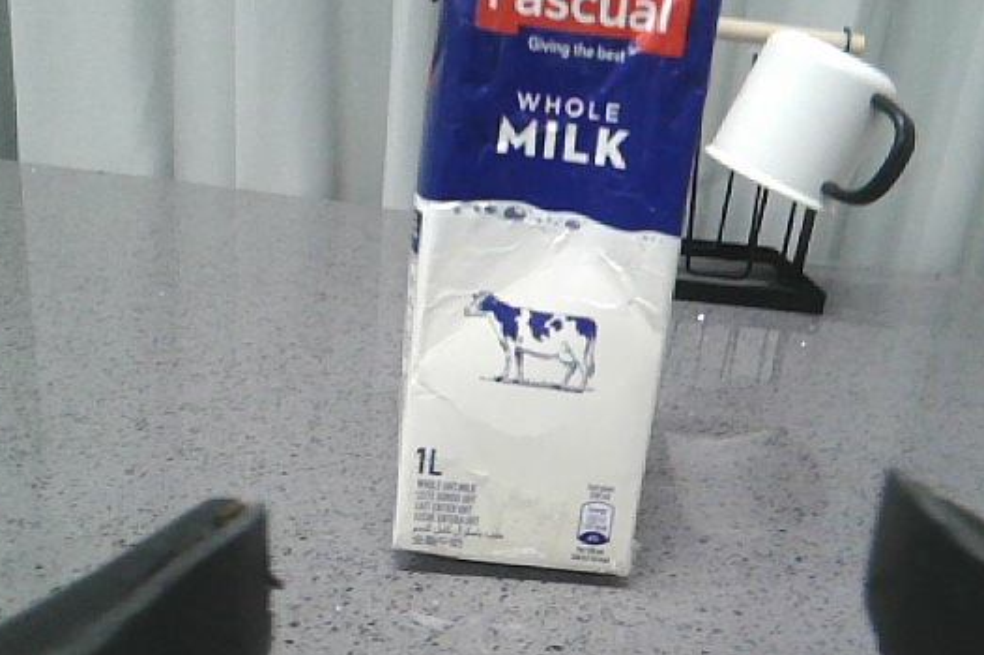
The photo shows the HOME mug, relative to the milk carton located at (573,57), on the right.
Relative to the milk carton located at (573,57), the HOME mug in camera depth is farther.
